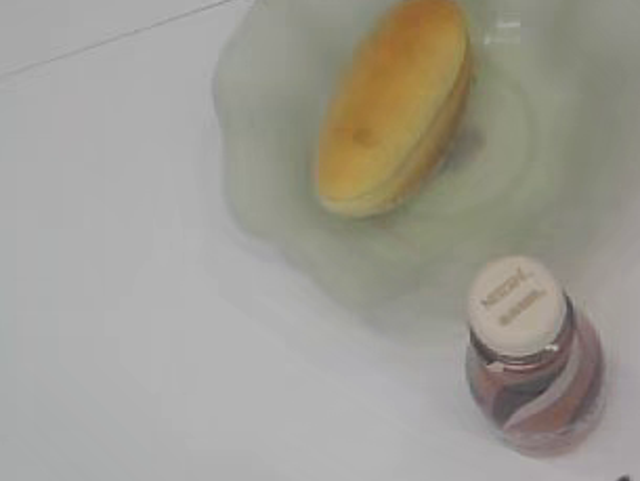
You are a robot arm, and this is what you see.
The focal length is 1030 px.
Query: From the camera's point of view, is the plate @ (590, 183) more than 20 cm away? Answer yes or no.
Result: yes
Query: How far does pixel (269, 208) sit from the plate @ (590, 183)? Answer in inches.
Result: 6.1 in
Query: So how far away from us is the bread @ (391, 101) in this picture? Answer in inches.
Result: 19.1 in
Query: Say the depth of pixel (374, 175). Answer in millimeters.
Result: 482 mm
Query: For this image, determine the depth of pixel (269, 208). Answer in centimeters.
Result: 50.3 cm
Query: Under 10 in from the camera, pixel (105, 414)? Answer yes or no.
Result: no
